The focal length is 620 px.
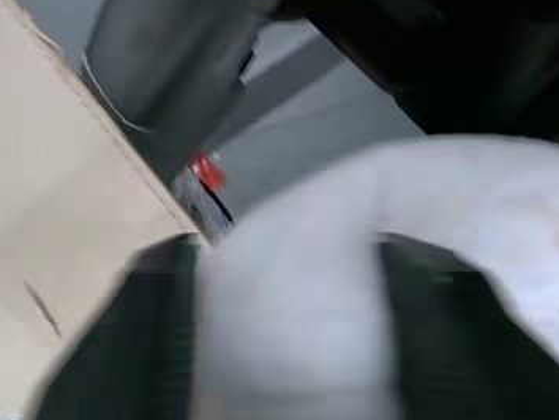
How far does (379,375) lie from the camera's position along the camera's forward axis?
87mm

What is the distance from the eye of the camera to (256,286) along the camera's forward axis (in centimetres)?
9.4

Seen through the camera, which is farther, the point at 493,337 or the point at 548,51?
the point at 548,51

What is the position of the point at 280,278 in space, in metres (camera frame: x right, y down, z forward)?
(0.000, 0.010, 0.094)

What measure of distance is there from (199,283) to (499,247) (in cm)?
4.6

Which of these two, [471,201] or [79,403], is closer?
[79,403]

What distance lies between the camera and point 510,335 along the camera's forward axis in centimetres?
7.7

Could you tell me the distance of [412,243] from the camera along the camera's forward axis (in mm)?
97

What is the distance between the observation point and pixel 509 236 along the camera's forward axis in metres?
0.098

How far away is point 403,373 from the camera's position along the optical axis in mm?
86

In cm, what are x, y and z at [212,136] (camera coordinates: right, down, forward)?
(-4.6, -5.0, 41.5)

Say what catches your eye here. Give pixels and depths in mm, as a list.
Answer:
- white soft toy (313,322): 90 mm

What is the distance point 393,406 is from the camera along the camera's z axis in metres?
0.087

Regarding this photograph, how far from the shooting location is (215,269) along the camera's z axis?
9.9cm

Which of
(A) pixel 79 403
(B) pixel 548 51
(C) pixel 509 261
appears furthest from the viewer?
(B) pixel 548 51

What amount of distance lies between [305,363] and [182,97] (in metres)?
0.303

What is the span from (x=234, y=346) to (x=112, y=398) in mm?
27

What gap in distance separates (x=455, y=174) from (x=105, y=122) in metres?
0.074
